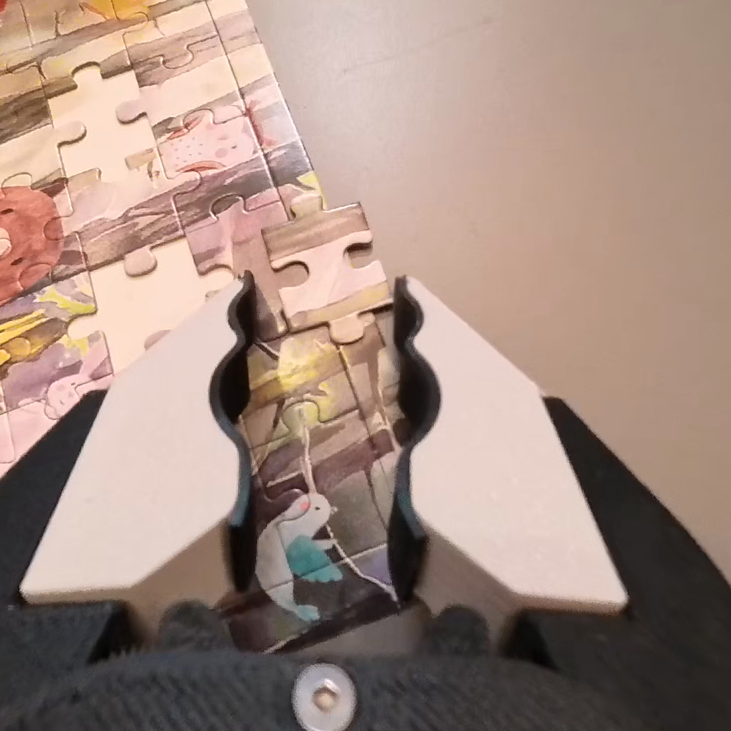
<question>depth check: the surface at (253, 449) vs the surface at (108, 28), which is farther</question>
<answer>The surface at (108, 28).</answer>
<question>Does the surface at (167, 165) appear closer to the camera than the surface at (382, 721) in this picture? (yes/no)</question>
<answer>No.</answer>
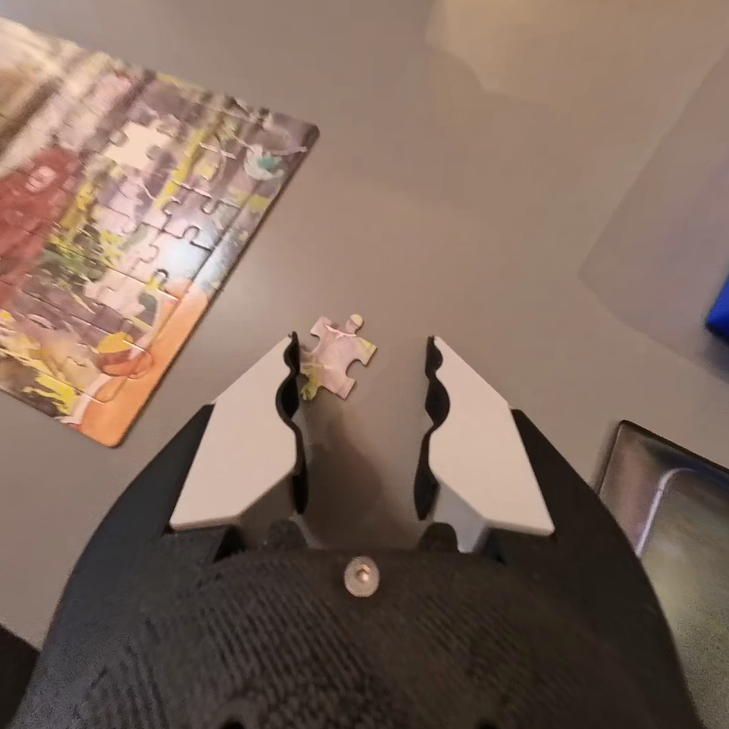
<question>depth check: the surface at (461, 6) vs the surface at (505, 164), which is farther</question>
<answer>The surface at (461, 6).</answer>
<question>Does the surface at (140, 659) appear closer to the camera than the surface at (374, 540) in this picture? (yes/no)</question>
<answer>Yes.</answer>
